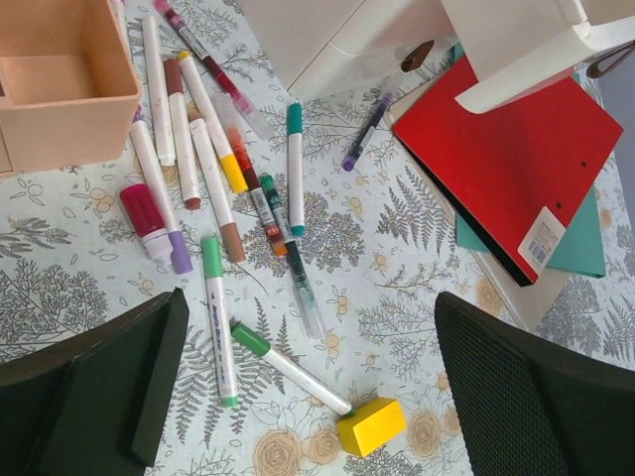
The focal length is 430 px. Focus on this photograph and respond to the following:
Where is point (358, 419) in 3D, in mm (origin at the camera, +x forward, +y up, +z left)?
(335, -144, -33)

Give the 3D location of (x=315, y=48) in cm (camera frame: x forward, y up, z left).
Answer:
(34.6, 15.4, 0.2)

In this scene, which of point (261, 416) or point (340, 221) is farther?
point (340, 221)

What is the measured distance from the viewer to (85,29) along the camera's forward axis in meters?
0.283

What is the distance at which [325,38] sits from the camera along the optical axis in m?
0.334

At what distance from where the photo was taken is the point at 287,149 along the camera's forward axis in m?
0.383

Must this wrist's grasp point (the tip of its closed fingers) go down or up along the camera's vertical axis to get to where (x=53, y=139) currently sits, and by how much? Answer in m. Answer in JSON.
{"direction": "up", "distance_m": 0.078}

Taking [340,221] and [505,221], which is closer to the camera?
[340,221]

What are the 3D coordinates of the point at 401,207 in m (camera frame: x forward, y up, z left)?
(0.437, 0.031, -0.086)

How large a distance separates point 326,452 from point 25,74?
1.158ft

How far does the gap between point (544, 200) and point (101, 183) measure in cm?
47.1

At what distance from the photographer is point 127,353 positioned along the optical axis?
101 millimetres

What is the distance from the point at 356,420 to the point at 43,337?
0.229 m

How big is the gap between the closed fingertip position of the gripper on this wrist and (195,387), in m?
0.190

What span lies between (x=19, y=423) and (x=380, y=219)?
1.229ft

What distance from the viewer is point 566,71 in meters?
0.259

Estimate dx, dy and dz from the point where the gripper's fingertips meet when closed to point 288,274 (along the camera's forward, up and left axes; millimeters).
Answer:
(206, -10, 21)

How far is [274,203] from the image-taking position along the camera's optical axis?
35.5cm

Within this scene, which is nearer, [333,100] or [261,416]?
[261,416]

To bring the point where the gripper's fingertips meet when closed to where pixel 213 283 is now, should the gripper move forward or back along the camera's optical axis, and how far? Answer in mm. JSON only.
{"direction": "forward", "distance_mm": 163}

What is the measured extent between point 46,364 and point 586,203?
0.639m

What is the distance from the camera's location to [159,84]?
0.323 meters

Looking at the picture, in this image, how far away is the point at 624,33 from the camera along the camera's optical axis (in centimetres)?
24.7

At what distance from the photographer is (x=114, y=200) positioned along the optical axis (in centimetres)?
30.0

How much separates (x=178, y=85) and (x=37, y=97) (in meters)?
0.097

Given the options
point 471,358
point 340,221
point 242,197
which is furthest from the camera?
point 340,221

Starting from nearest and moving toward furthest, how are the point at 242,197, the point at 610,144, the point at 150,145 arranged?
the point at 150,145 < the point at 242,197 < the point at 610,144
